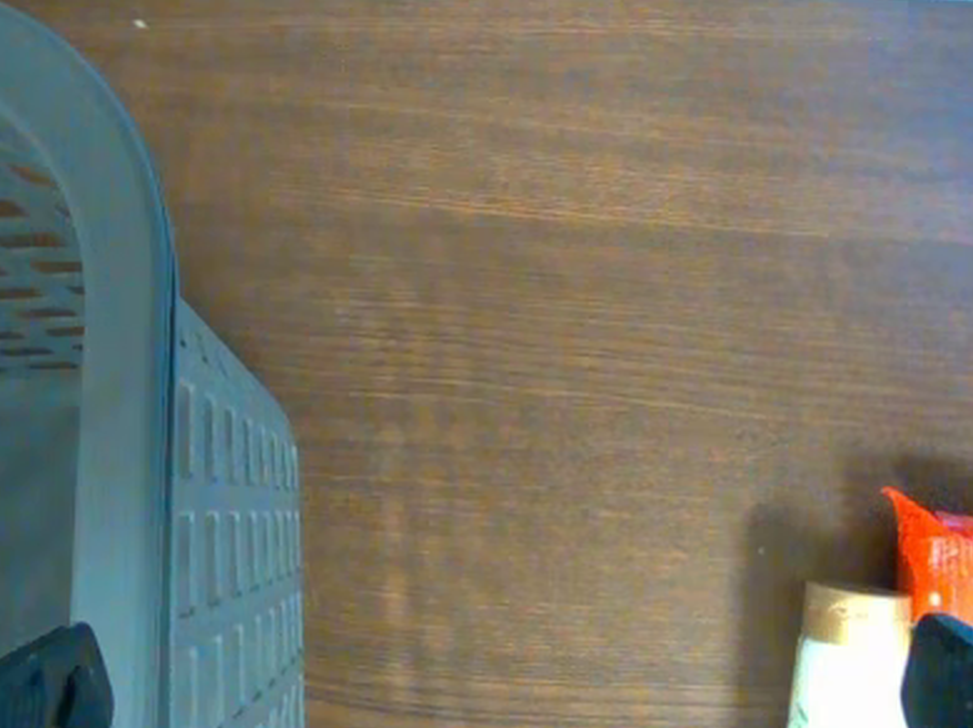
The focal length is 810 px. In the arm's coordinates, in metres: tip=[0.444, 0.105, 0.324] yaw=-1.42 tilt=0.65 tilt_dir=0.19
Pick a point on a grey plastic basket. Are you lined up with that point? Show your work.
Grey plastic basket: pixel (6, 455)
Going straight down, the gripper lands at: (525, 566)
Gap right in the picture ≈ -0.279 m
Gap up in the picture ≈ 0.055 m
Picture right, in the arm's axes = (cos(yaw), sin(yaw)) = (cos(-1.42), sin(-1.42)) = (0.150, -0.989)
Picture up, in the arm's axes = (-sin(yaw), cos(yaw)) = (0.989, 0.150)
Move = gap right × picture right + gap up × picture up = -0.279 × (0.150, -0.989) + 0.055 × (0.989, 0.150) = (0.013, 0.284) m
Goal = tip + move = (0.444, 0.105) + (0.013, 0.284) = (0.457, 0.389) m
Length of the move = √(0.013² + 0.284²) = 0.284 m
Lined up (within 0.02 m)? 0.284 ≥ 0.02, so no
